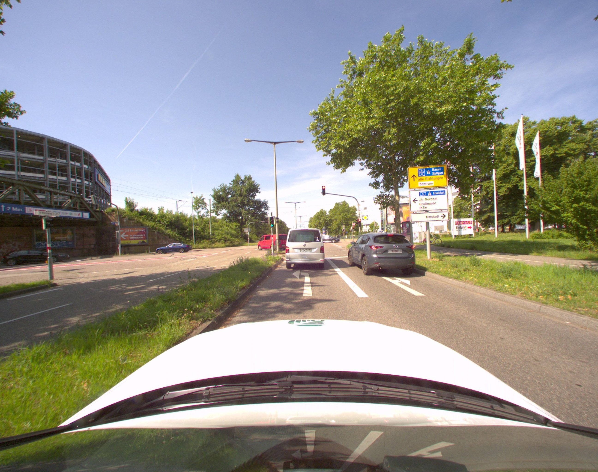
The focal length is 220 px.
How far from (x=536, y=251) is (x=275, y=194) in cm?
1811

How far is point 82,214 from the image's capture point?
99.4ft

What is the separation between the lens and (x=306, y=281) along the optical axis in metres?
7.62

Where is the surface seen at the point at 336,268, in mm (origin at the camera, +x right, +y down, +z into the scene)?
(1584, 1560, 10554)

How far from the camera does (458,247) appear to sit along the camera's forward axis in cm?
1813

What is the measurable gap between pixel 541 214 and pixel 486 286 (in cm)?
1156

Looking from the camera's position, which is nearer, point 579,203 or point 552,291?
point 552,291

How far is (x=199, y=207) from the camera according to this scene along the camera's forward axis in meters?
51.9

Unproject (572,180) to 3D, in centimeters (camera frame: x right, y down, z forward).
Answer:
(1307, -260, 1087)

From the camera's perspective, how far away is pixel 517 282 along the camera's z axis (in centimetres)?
585

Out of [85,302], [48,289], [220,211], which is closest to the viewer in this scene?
[85,302]

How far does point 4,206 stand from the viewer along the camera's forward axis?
74.1 ft

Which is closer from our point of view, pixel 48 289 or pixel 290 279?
pixel 290 279

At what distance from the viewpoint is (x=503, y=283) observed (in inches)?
229

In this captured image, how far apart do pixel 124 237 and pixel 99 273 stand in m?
25.5

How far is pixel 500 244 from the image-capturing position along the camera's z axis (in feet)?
59.1

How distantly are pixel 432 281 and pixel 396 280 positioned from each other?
1149 mm

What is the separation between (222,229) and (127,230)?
2456cm

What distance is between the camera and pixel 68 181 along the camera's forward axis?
59264 mm

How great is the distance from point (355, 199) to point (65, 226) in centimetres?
4027

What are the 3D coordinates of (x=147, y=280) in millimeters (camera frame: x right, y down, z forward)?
(-6621, 1907, 9493)

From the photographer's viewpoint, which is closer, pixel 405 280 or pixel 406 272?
pixel 405 280

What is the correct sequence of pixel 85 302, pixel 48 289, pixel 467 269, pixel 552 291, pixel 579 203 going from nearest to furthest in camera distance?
pixel 552 291 < pixel 85 302 < pixel 467 269 < pixel 48 289 < pixel 579 203
